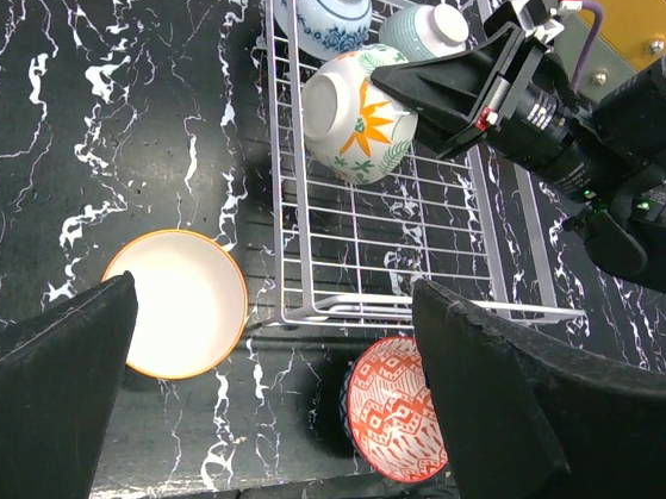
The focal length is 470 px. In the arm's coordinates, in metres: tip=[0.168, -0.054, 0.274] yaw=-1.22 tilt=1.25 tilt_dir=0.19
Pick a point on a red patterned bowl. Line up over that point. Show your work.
Red patterned bowl: at (394, 428)
Going straight down, the gripper lands at: (147, 344)
Error right in the image ≈ 0.236 m
Error up in the image ≈ -0.063 m
Image right, in the arm's axes = (cos(yaw), sin(yaw)) = (cos(-1.22), sin(-1.22)) = (0.344, -0.939)
Image up, in the arm's axes = (-sin(yaw), cos(yaw)) = (0.939, 0.344)
Move = error right × image right + error up × image up = 0.236 × (0.344, -0.939) + (-0.063) × (0.939, 0.344) = (0.022, -0.243) m
Target = tip + move = (0.168, -0.054) + (0.022, -0.243) = (0.190, -0.297) m
Distance to move = √(0.022² + (-0.243)²) = 0.244 m
Lined up before moving (within 0.02 m)? 0.244 ≥ 0.02, so no
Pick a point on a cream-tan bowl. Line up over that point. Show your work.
Cream-tan bowl: at (190, 282)
Going straight down, the gripper lands at: (147, 344)
Error right in the image ≈ 0.032 m
Error up in the image ≈ 0.052 m
Image right, in the arm's axes = (cos(yaw), sin(yaw)) = (cos(-1.22), sin(-1.22)) = (0.344, -0.939)
Image up, in the arm's axes = (-sin(yaw), cos(yaw)) = (0.939, 0.344)
Move = error right × image right + error up × image up = 0.032 × (0.344, -0.939) + 0.052 × (0.939, 0.344) = (0.060, -0.012) m
Target = tip + move = (0.168, -0.054) + (0.060, -0.012) = (0.228, -0.066) m
Distance to move = √(0.060² + (-0.012)²) = 0.061 m
Lined up before moving (within 0.02 m)? 0.061 ≥ 0.02, so no
